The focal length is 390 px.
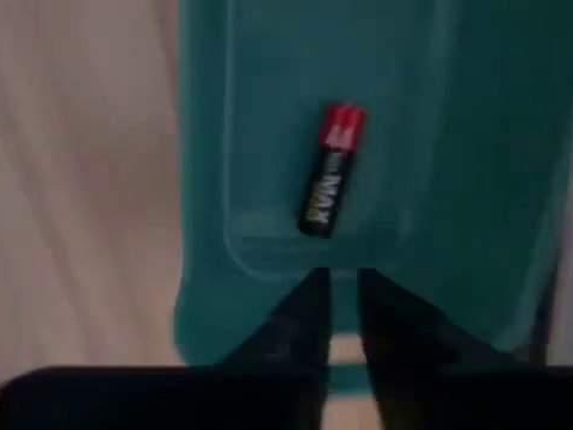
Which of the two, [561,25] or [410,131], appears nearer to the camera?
[561,25]

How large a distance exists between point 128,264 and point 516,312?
0.455ft

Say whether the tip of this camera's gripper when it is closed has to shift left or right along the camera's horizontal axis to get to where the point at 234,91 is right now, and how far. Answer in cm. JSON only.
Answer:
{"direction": "left", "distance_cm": 3.4}

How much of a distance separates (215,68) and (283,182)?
47mm

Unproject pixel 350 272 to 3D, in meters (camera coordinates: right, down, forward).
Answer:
(0.027, 0.024, 0.160)

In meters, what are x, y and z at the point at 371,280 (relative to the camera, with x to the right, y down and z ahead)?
(0.021, 0.016, 0.094)

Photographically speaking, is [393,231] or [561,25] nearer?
[561,25]

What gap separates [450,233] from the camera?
141 millimetres

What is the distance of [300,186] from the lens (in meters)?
0.151

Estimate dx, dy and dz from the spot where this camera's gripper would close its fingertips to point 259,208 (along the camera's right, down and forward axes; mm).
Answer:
(-25, -22, 42)

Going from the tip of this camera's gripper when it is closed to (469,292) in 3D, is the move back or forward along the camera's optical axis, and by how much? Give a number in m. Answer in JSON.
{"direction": "forward", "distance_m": 0.020}

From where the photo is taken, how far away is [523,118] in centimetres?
11.2

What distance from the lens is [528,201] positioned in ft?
0.362

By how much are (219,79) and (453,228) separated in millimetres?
100

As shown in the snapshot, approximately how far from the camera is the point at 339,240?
16.0 cm

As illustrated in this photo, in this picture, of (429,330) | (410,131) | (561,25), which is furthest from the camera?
(410,131)

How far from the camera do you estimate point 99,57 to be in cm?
13.3

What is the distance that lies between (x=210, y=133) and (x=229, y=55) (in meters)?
0.027

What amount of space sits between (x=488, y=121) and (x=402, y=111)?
0.112ft

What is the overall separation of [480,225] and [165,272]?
120 millimetres

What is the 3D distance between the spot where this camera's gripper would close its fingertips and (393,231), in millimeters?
62

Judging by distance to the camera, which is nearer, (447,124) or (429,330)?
(429,330)

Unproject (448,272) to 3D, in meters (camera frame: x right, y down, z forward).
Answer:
(0.059, 0.021, 0.138)

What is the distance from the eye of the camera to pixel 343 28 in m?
0.138

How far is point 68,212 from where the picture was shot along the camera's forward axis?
5.75 inches

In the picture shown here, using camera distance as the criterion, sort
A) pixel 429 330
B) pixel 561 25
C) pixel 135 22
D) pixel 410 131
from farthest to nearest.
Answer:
pixel 410 131 > pixel 135 22 > pixel 561 25 > pixel 429 330

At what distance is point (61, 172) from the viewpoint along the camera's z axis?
5.58 inches
